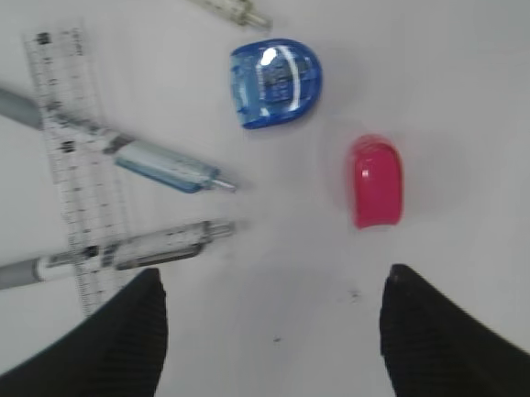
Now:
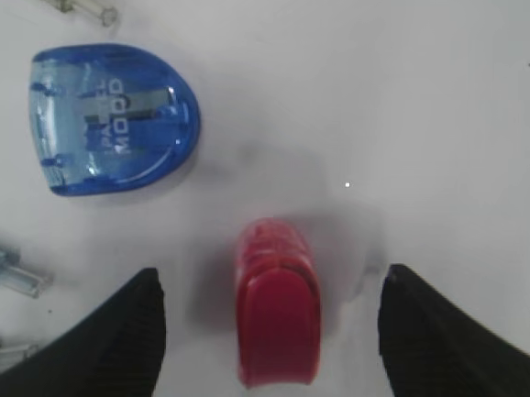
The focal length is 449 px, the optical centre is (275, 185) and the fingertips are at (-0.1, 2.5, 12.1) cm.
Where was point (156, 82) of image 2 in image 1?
[299, 57]
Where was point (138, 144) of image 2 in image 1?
[291, 93]
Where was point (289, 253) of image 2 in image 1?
[383, 142]
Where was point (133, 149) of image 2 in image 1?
[289, 96]
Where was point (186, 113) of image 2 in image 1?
[317, 72]
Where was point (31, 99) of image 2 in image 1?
[230, 76]
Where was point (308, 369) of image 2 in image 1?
[395, 213]
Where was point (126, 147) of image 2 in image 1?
[286, 95]
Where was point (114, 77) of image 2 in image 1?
[277, 57]
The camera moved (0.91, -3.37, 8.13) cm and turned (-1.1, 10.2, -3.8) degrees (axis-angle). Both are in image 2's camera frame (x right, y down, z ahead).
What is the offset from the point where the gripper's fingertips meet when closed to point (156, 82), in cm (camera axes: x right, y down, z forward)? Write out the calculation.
Match in image 1: (299, 57)
Lens distortion: small
With the camera's turn undone = (299, 57) rotated by (1.1, -10.2, 3.8) degrees = (228, 46)
Parallax in x = 228 − 156 = 72 px
Pixels from centre = 228 − 275 = -47 px
Depth = (focal length × move right − pixels from centre × move ahead) ÷ parallax = (449 × 0.91 − (-47) × 8.13) ÷ 72 = (408.59 − (-382.11)) ÷ 72 = 790.7 ÷ 72 = 11.0 cm
Right of the camera = (x − centre x) × depth ÷ focal length = (156 − 275) × 11.0 ÷ 449 = -2.9 cm
Down from the camera = (y − centre y) × depth ÷ focal length = (82 − 185) × 11.0 ÷ 449 = -2.5 cm
From the fingertips = (right, down, depth) − fingertips = (-2.9, -2.5, 11.0) − (-0.1, 2.5, 12.1) = (-2.8, -5.0, -1.1) cm
Between the fingers? no
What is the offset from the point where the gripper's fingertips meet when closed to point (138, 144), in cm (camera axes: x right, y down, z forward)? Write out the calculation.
Match in image 1: (291, 93)
Lens distortion: small
With the camera's turn undone = (291, 93) rotated by (1.1, -10.2, 3.8) degrees = (217, 82)
Parallax in x = 217 − 138 = 79 px
Pixels from centre = 217 − 275 = -58 px
Depth = (focal length × move right − pixels from centre × move ahead) ÷ parallax = (449 × 0.91 − (-58) × 8.13) ÷ 79 = (408.59 − (-471.54)) ÷ 79 = 880.13 ÷ 79 = 11.1 cm
Right of the camera = (x − centre x) × depth ÷ focal length = (138 − 275) × 11.1 ÷ 449 = -3.4 cm
Down from the camera = (y − centre y) × depth ÷ focal length = (144 − 185) × 11.1 ÷ 449 = -1.0 cm
From the fingertips = (right, down, depth) − fingertips = (-3.4, -1.0, 11.1) − (-0.1, 2.5, 12.1) = (-3.3, -3.5, -1.0) cm
Between the fingers? no
